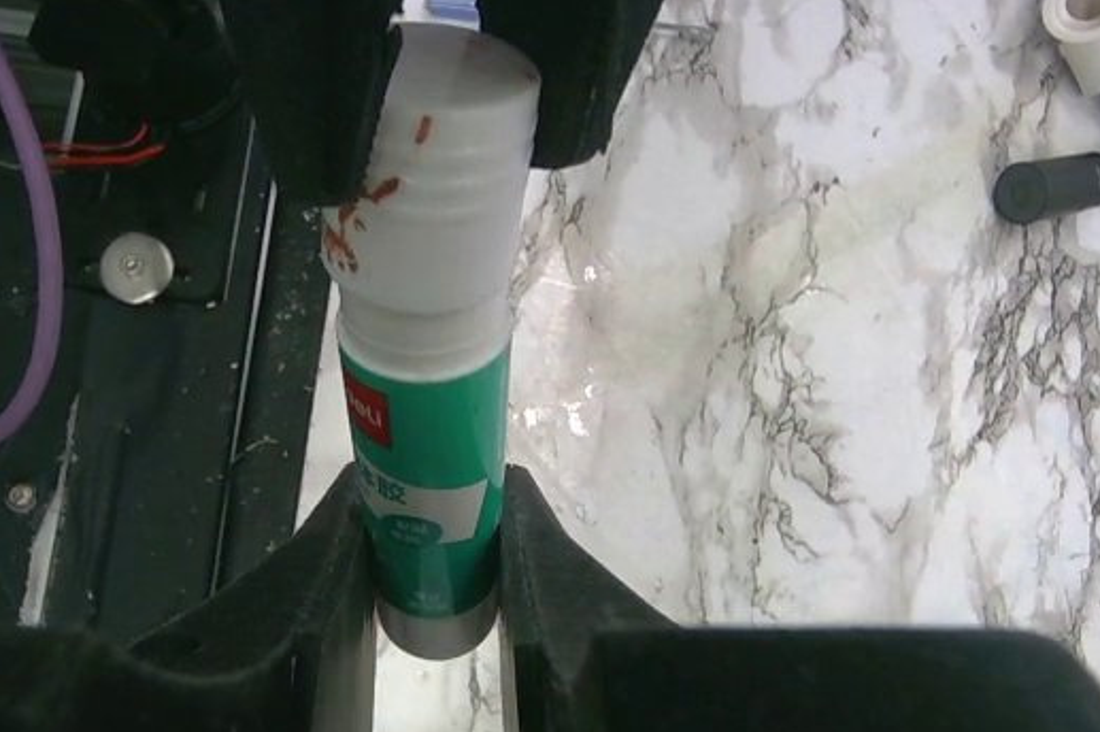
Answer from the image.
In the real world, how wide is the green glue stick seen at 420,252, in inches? approximately 0.7 in
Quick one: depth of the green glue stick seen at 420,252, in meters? approximately 0.077 m
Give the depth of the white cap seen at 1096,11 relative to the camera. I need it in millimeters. approximately 374 mm
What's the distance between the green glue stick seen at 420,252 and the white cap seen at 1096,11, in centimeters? approximately 43.9 cm
